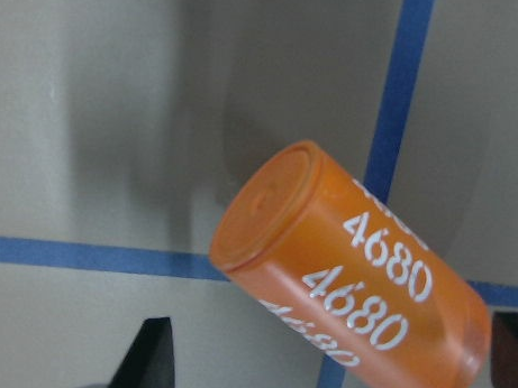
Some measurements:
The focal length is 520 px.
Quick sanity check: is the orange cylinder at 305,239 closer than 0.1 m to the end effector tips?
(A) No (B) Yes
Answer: (B) Yes
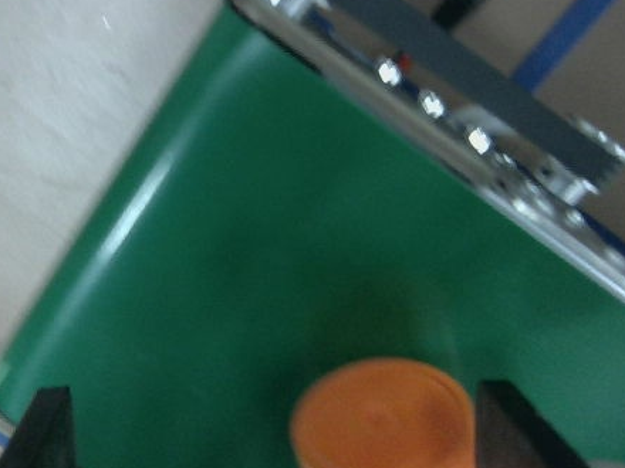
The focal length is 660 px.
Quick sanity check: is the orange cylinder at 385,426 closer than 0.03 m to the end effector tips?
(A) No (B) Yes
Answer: (A) No
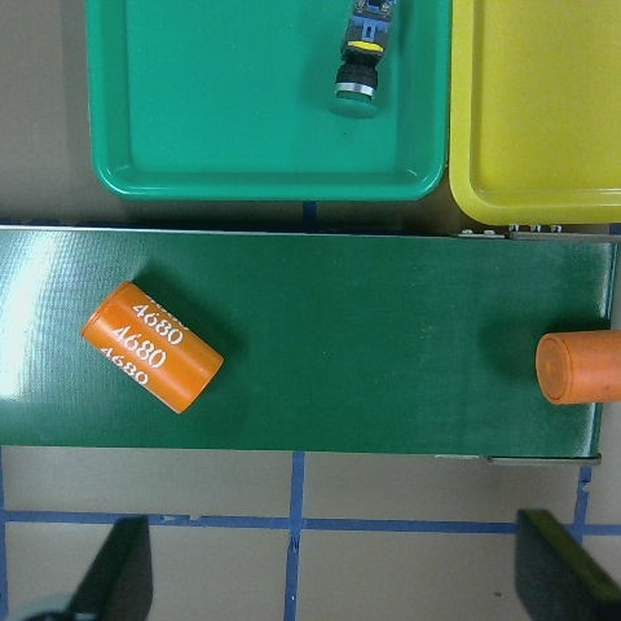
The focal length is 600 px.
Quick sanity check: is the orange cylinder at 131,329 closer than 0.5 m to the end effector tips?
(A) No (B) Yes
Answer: (B) Yes
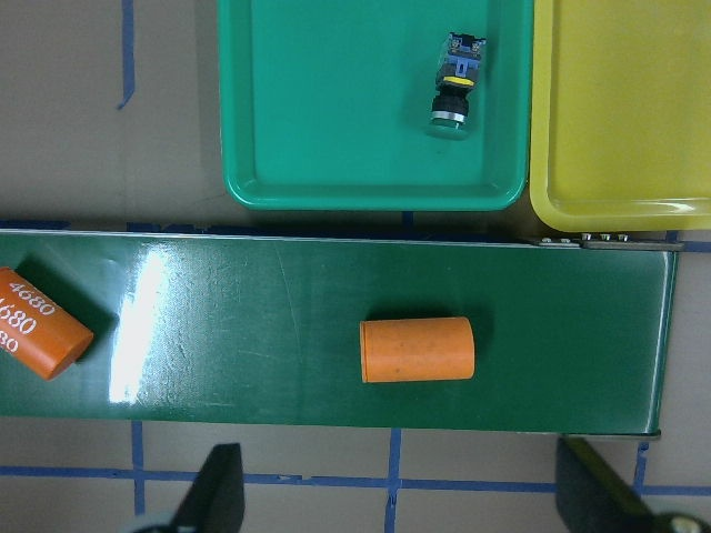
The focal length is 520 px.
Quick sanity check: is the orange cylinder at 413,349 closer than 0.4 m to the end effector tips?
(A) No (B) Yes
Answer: (B) Yes
